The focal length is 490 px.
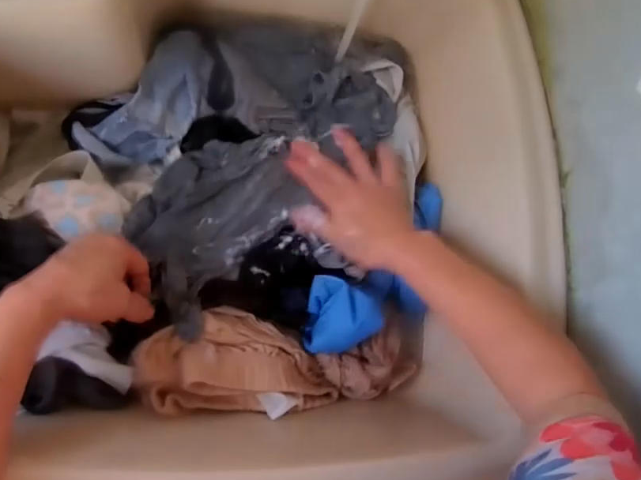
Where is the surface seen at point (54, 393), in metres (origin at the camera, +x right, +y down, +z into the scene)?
(-0.214, 0.126, 0.341)

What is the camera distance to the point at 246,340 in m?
0.416

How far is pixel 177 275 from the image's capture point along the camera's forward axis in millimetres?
395

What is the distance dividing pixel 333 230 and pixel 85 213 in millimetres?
225

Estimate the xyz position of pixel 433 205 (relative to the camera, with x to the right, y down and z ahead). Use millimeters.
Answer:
(125, -39, 527)

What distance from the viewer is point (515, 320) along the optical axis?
389mm

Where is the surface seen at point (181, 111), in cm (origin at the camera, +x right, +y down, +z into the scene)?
(-13.2, -13.0, 45.8)

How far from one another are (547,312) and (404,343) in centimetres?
17.2

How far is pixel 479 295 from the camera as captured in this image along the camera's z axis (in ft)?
1.356

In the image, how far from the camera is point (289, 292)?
1.534 feet

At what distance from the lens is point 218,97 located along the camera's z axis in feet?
1.560

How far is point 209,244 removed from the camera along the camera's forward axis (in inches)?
17.16

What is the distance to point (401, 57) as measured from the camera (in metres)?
0.582

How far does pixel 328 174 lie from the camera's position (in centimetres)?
47.4

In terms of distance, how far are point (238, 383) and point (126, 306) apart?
0.124 metres
